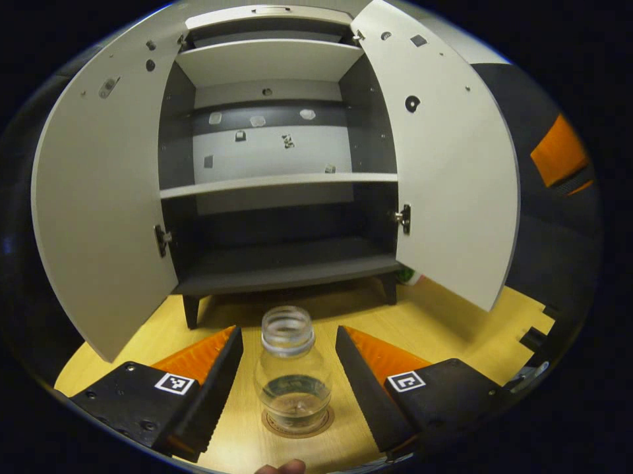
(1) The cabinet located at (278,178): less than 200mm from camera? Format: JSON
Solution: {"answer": false}
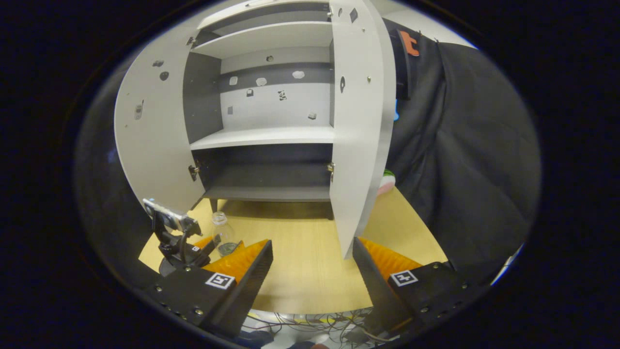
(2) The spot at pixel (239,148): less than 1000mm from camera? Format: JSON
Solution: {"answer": true}
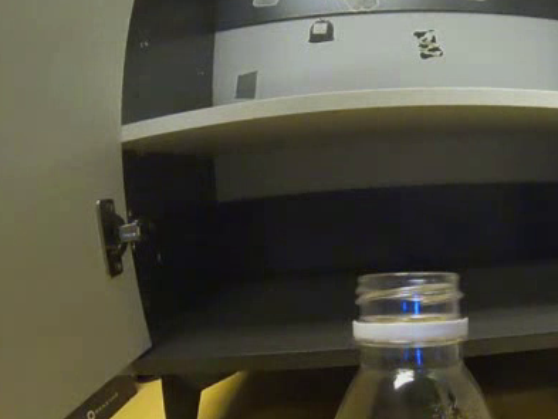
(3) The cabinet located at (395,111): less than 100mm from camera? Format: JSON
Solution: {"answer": false}
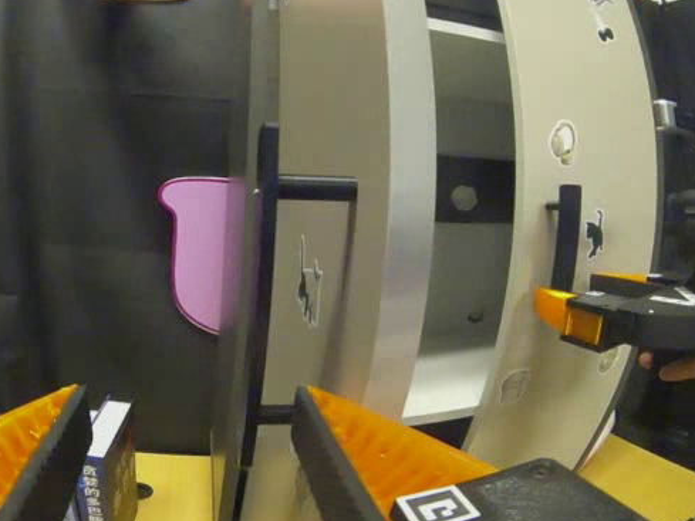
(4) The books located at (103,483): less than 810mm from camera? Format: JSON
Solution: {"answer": true}
